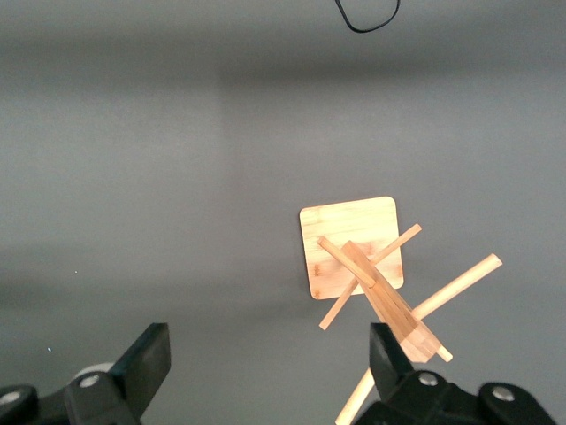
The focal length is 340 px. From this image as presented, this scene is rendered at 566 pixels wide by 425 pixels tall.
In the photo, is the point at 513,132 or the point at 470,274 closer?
the point at 470,274

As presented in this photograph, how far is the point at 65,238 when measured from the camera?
59.8 cm

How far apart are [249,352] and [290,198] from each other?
286 millimetres

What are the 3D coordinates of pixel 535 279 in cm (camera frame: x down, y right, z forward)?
(11.4, 43.6, 59.1)

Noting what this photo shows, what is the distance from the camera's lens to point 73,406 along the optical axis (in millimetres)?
96

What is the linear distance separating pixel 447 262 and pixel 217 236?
1.315 feet

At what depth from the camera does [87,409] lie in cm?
9.4

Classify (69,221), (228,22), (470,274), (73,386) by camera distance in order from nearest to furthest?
(73,386) < (470,274) < (228,22) < (69,221)

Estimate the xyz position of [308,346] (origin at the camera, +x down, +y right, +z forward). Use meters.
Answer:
(0.237, 0.040, 0.611)

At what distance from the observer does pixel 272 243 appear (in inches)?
23.31

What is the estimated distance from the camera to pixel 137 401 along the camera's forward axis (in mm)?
122

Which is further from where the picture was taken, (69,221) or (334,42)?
(69,221)

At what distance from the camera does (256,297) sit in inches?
23.73

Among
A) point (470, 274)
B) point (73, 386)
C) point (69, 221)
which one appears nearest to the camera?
point (73, 386)

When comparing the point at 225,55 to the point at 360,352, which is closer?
the point at 225,55

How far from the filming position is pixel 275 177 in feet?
1.91

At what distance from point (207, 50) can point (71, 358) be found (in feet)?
1.96

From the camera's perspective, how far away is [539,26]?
0.55 m

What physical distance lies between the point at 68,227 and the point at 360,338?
1.807 feet

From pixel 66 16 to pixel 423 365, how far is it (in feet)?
2.81

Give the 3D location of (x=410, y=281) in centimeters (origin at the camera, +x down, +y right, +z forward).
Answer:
(11.7, 21.8, 59.5)

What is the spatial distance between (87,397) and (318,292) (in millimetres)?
510

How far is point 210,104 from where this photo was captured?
0.57 m
